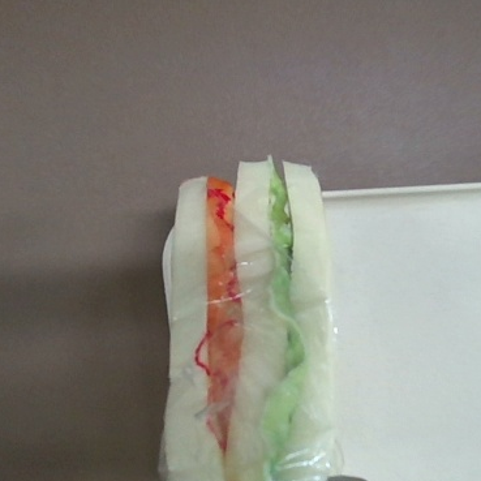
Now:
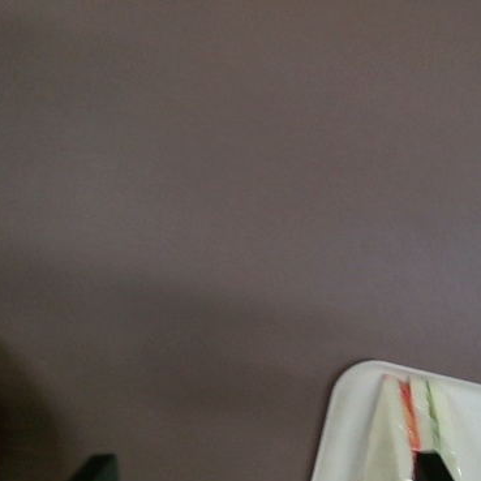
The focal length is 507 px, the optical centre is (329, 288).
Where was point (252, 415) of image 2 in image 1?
[47, 341]
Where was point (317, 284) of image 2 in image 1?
[70, 109]
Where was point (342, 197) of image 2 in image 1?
out of view
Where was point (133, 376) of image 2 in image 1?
out of view
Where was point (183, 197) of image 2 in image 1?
out of view
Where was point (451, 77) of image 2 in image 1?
out of view
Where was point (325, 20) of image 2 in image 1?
out of view
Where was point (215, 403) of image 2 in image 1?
out of view
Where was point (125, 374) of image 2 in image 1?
out of view
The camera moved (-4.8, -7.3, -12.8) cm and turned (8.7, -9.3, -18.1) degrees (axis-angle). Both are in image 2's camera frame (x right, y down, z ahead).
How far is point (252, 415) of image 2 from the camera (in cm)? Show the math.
Match in image 1: (47, 341)
Lens distortion: small
Without the rotation = (47, 341) rotated by (-8.7, 9.3, 18.1) degrees = (129, 339)
Shift in x = 129 − 252 = -123 px
Pixels from centre = 129 − 329 = -200 px
Depth = (focal length × move right − pixels from centre × move ahead) ÷ shift = (507 × (-4.8) − (-200) × (-12.8)) ÷ (-123) = (-2433.6 − 2560) ÷ (-123) = -4993.6 ÷ (-123) = 40.6 cm
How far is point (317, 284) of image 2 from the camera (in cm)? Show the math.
Match in image 1: (70, 109)
Lens distortion: small
Without the rotation = (70, 109) rotated by (-8.7, 9.3, 18.1) degrees = (224, 147)
Shift in y = 147 − 284 = -137 px
Pixels from centre = 147 − 288 = -141 px
Depth = (focal length × move down − pixels from centre × move ahead) ÷ shift = (507 × (-7.3) − (-141) × (-12.8)) ÷ (-137) = (-3701.1 − 1804.8) ÷ (-137) = -5505.9 ÷ (-137) = 40.2 cm
